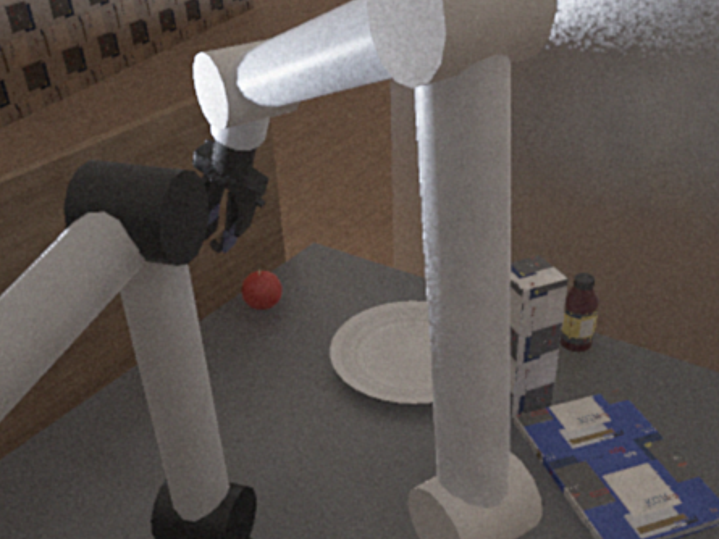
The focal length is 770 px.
When you look at this photo, can you tell me which of the two, the spot at (x=597, y=233) or the bottle located at (x=580, y=313), is positioned farther away from the camera that took it? -> the spot at (x=597, y=233)
Distance of the box located at (x=535, y=331) relative to the book located at (x=619, y=473)? Roughly is fine. -> 0.21 metres
Estimate the distance from the camera to the book located at (x=619, y=473). Roughly is fine. -> 0.95 metres
Order the spot at (x=407, y=215) and the box located at (x=535, y=331) by distance to the camera: which is closest? -> the box located at (x=535, y=331)
How much distance lies between the bottle located at (x=580, y=313) and the spot at (x=661, y=436), point to point? Roughly is fine. -> 0.22 metres
What's the camera's distance to the spot at (x=537, y=336)? Roughly is fine. -> 1.00 metres
